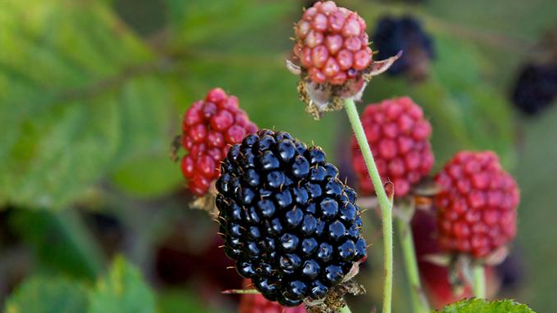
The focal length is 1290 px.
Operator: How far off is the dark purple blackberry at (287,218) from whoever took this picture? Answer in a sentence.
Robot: Looking through the camera, the dark purple blackberry at (287,218) is about 6.8 inches away.
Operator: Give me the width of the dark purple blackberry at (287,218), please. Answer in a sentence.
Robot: A grasp on the dark purple blackberry at (287,218) requires a jaw opening of about 0.7 inches.
